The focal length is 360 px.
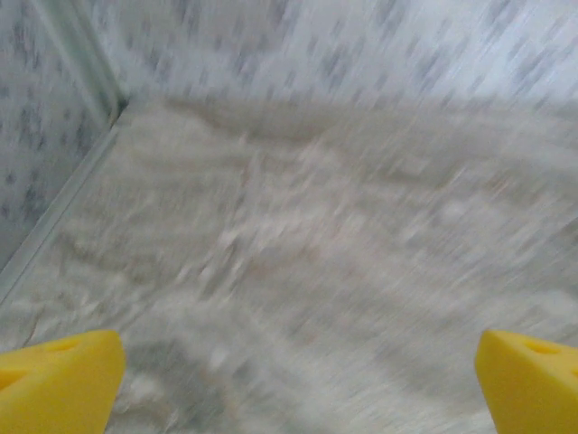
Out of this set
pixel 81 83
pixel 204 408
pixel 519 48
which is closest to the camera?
pixel 204 408

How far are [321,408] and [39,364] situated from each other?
0.198 meters

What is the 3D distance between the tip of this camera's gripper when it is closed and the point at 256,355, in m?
0.175

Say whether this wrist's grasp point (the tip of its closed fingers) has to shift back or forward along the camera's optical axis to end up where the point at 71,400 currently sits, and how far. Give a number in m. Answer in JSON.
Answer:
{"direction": "back", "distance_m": 0.018}

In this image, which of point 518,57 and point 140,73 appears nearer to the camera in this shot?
point 518,57

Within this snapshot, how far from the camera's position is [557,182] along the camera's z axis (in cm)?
35.0

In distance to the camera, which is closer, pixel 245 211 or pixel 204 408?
pixel 204 408

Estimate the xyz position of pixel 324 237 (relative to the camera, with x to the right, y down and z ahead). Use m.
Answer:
(0.028, 0.018, 0.317)

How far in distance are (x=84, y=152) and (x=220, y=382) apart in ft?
1.224

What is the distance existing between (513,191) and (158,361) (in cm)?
35.1

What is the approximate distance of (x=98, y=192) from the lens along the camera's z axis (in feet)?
1.192

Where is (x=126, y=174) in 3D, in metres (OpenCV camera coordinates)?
(-0.178, -0.046, 0.378)

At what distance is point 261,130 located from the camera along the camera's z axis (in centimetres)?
41.8

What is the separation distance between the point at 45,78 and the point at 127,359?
1.118 ft

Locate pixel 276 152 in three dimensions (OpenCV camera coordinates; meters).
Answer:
(-0.018, -0.072, 0.393)

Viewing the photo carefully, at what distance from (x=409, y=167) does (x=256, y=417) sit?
0.895 feet

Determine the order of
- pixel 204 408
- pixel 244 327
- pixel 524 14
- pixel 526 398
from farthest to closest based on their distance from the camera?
pixel 524 14, pixel 244 327, pixel 204 408, pixel 526 398

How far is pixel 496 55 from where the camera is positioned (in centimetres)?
40.5

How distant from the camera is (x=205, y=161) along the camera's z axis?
38.8 centimetres

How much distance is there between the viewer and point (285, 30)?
0.411 m

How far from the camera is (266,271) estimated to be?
0.297 m

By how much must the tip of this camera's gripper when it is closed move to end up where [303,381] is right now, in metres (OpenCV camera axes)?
(0.006, 0.077, 0.148)

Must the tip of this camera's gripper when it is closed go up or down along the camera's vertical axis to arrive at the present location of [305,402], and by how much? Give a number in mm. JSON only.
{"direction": "down", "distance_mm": 87}

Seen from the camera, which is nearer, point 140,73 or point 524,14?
point 524,14

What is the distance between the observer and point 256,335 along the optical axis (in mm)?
262

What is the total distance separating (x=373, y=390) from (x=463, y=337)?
0.078 m

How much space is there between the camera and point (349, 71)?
1.446 ft
